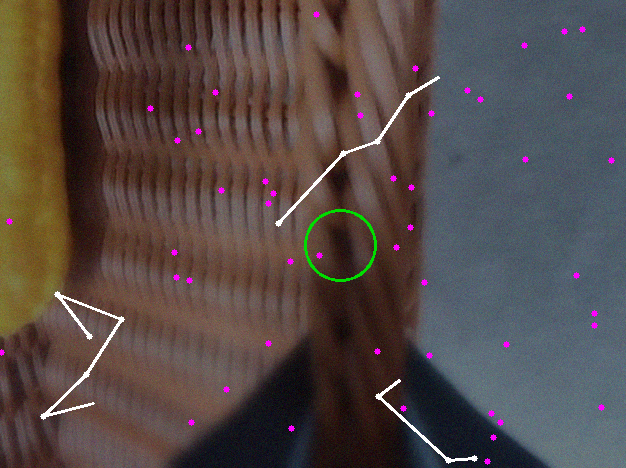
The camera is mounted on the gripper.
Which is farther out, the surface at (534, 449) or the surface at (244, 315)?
The surface at (534, 449).
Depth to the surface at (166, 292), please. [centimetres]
It's 20.7 centimeters away.
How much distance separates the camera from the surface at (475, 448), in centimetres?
Estimated at 8.8 centimeters.
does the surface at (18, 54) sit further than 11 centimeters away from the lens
yes
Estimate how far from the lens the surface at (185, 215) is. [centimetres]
About 19.8 centimeters.
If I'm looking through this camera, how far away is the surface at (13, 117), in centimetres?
Approximately 20.5 centimeters.
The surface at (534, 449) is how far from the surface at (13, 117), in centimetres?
That's roughly 24.6 centimeters.
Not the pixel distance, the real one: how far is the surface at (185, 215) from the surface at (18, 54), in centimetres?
Roughly 6.5 centimeters in a straight line.
